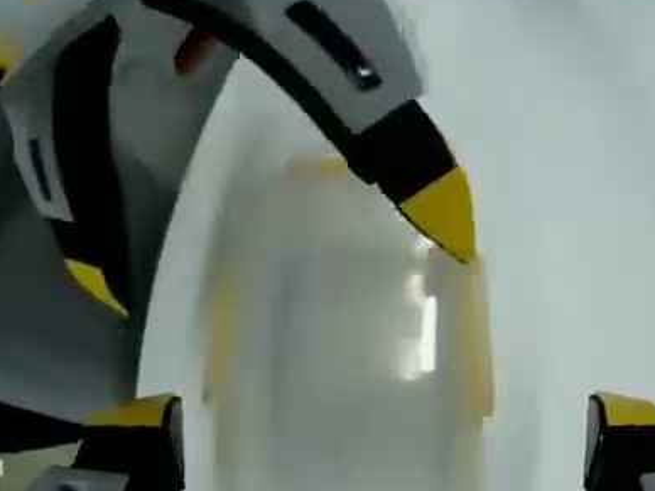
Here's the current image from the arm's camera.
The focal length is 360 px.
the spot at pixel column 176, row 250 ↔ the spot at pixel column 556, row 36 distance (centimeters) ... 42.7
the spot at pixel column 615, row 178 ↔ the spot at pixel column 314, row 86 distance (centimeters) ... 25.4
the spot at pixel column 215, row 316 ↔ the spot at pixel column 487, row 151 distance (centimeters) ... 23.1
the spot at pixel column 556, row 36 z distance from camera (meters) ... 0.275
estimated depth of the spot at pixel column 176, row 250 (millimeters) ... 273
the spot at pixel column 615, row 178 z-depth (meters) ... 0.203
